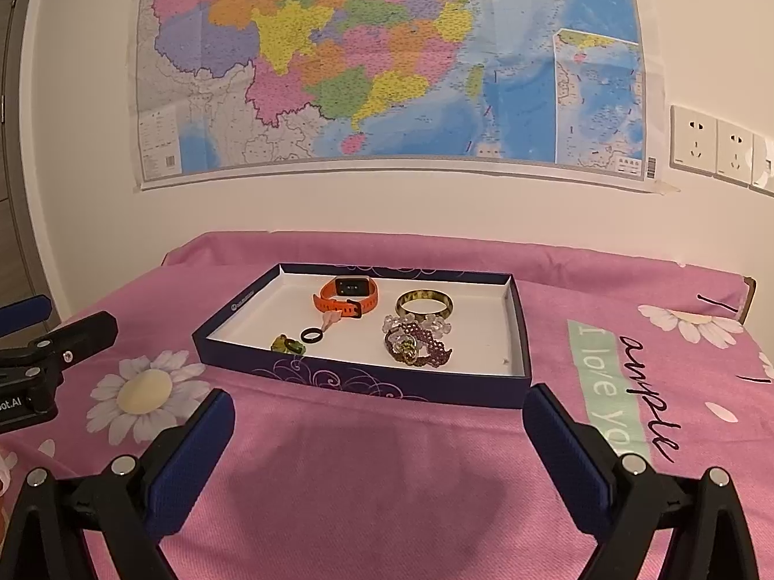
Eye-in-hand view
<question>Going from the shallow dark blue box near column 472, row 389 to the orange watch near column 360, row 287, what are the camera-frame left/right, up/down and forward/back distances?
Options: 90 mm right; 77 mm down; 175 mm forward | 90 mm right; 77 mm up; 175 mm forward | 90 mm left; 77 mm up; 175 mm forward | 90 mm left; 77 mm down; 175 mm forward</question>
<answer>90 mm left; 77 mm up; 175 mm forward</answer>
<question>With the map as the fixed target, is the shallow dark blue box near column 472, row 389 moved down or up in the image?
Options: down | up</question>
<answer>up</answer>
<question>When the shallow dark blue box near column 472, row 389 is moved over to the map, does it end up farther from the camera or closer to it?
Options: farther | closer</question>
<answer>farther</answer>
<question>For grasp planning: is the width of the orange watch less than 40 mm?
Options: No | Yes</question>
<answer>No</answer>
